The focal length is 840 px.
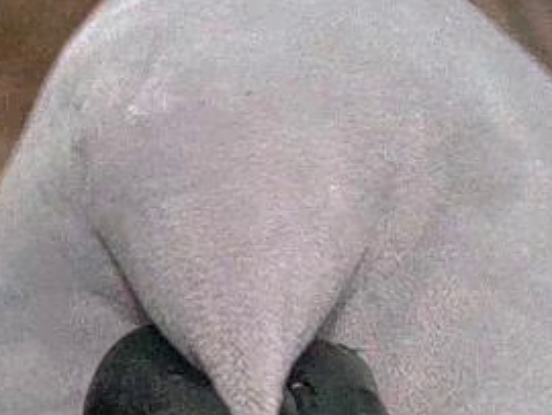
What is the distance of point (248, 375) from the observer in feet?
0.246

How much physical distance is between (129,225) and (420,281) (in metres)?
0.039

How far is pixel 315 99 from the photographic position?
4.29 inches

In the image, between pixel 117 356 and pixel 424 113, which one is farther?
pixel 424 113

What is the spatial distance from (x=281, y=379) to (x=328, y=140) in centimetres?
3.7

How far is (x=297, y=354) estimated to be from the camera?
0.080 metres

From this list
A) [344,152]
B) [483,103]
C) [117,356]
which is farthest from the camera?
[483,103]

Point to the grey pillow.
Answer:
(373, 185)

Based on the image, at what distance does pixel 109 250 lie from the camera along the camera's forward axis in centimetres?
10.0

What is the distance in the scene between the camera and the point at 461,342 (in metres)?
0.108

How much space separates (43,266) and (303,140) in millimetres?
41

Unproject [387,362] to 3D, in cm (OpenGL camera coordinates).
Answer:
(1.3, -1.9, -10.0)

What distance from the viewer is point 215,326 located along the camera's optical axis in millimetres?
78

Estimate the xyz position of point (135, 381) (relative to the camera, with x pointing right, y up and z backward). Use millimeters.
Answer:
(-13, -16, -73)

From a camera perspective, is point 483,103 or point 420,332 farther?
point 483,103

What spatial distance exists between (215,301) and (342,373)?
0.014 meters

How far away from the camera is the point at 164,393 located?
2.81 inches

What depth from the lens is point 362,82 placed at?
11.6cm
